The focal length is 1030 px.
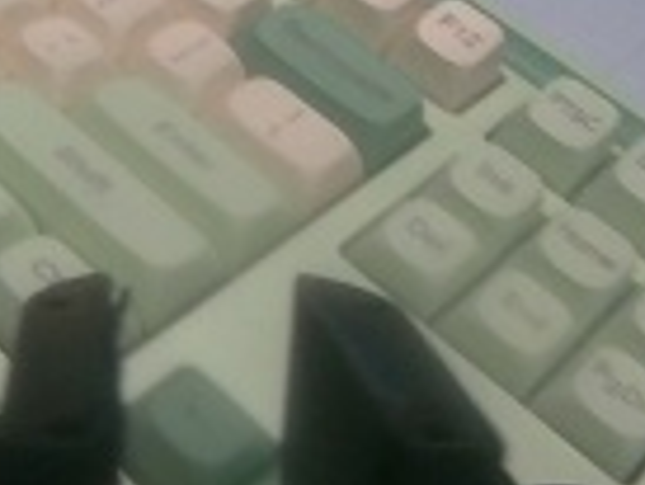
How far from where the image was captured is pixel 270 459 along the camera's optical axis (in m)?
0.14

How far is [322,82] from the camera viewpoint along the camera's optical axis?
192mm

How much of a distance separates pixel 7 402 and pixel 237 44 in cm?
12.7

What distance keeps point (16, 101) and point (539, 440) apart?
0.324 feet

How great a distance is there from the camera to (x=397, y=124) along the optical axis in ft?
0.63

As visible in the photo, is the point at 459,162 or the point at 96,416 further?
the point at 459,162

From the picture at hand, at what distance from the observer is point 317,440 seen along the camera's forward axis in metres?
0.10

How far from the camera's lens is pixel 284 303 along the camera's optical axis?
0.17m

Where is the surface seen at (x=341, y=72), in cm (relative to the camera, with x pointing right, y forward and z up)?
(0.2, 19.4, 3.1)

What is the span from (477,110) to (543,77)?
22 mm

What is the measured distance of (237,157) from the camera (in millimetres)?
175

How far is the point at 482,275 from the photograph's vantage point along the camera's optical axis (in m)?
0.18

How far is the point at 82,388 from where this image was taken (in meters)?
0.08

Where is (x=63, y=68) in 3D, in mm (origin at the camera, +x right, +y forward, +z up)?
(-45, 175, 30)

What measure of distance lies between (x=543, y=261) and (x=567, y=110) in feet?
0.12

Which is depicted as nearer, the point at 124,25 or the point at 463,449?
the point at 463,449

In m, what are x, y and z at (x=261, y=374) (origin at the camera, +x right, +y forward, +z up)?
(-0.010, 0.155, -0.020)

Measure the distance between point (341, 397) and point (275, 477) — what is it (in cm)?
4.8

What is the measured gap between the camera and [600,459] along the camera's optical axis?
0.538 feet

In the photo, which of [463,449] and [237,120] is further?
[237,120]
